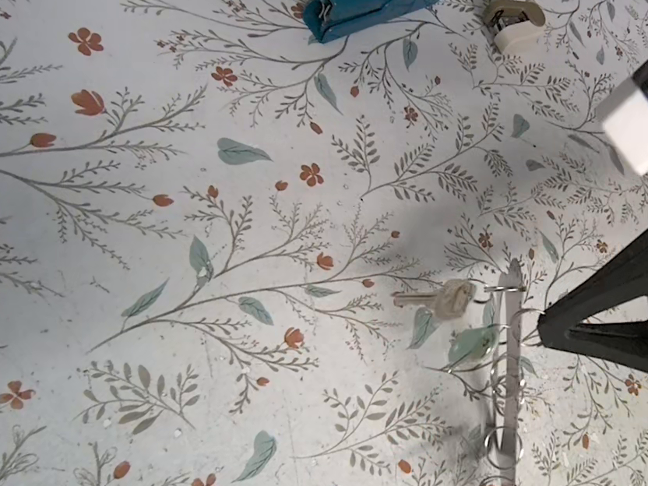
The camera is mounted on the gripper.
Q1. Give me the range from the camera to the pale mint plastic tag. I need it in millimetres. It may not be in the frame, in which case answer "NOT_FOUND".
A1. 371 mm

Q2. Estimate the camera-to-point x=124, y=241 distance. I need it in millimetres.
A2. 334 mm

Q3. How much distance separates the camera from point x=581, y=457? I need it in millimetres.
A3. 360 mm

